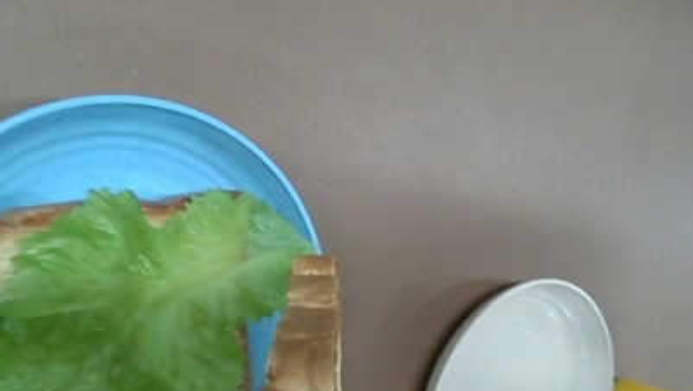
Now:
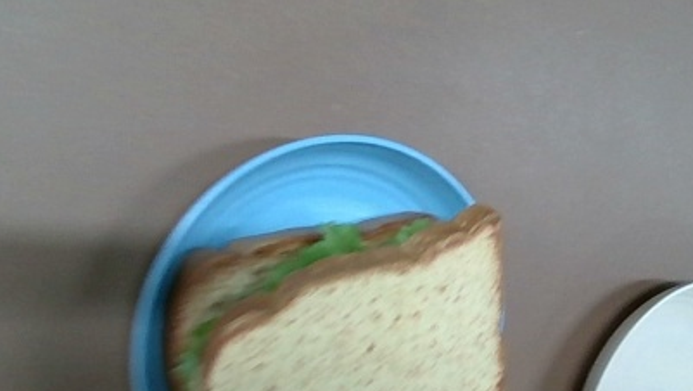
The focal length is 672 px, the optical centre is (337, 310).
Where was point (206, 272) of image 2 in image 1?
out of view
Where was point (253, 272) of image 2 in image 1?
[17, 242]
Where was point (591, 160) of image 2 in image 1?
[425, 152]
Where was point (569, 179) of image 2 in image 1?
[401, 170]
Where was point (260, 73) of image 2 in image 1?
[38, 28]
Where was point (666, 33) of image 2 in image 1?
[496, 31]
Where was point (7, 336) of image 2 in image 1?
out of view
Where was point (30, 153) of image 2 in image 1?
out of view
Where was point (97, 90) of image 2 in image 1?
out of view
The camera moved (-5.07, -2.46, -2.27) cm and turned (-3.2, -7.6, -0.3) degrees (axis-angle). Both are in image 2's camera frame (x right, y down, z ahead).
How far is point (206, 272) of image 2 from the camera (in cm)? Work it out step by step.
Match in image 1: out of view, so can't triangulate
Depth ≈ 29.2 cm
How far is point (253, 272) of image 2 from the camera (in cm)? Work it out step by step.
Match in image 1: (17, 242)
Lens distortion: small
Without the rotation = (17, 242) rotated by (3.2, 7.6, 0.3) degrees = (119, 207)
Parallax in x = 119 - 253 = -134 px
Pixels from centre = 119 - 337 = -218 px
Depth = (focal length × move right - pixels from centre × move ahead) / parallax = (672 × (-5.07) - (-218) × (-2.27)) / (-134) = (-3407.04 - 494.86) / (-134) = -3901.9 / (-134) = 29.1 cm
